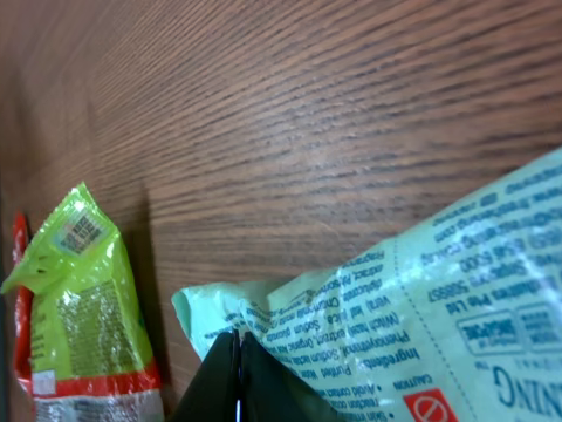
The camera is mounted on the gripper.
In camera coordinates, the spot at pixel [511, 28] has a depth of 68mm.
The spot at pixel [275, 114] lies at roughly 105mm from the camera.
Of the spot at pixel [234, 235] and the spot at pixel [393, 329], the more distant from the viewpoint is the spot at pixel [234, 235].
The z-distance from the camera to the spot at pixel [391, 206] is 83mm.
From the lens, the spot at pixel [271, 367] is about 73mm away.
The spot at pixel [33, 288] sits 199mm from the camera.
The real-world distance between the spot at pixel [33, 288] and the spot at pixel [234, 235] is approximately 153mm.
